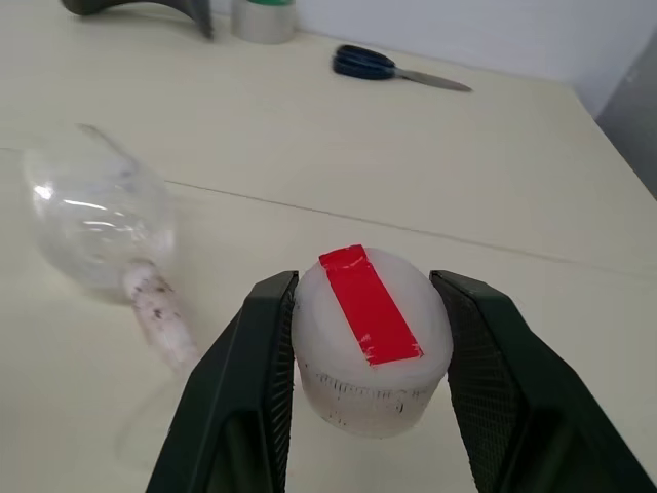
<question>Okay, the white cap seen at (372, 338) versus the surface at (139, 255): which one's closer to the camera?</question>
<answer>The white cap seen at (372, 338).</answer>
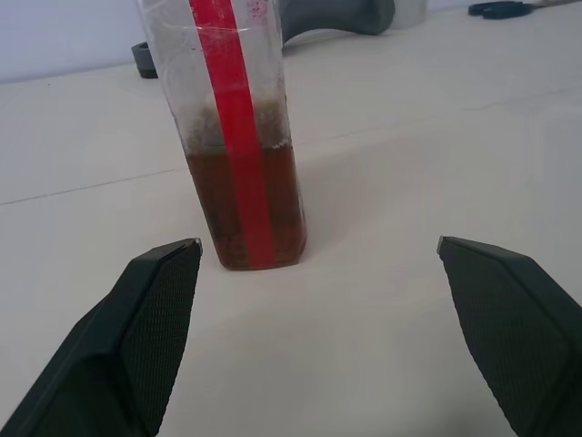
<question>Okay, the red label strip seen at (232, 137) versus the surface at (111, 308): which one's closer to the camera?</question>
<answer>The surface at (111, 308).</answer>
